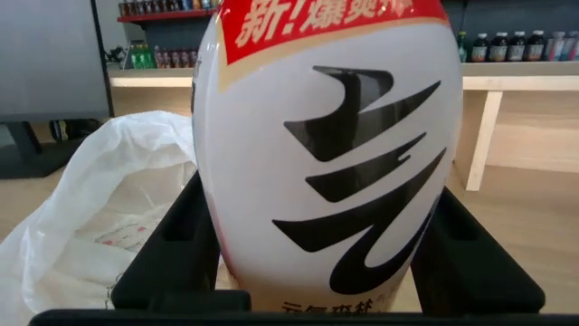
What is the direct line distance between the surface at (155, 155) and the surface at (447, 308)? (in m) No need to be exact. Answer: 0.53 m
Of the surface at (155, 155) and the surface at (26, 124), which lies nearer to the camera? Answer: the surface at (155, 155)
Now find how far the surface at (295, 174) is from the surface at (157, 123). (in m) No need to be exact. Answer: 0.48 m
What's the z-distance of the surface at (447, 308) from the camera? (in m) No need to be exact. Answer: 0.07 m
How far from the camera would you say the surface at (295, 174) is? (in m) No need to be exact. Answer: 0.06 m
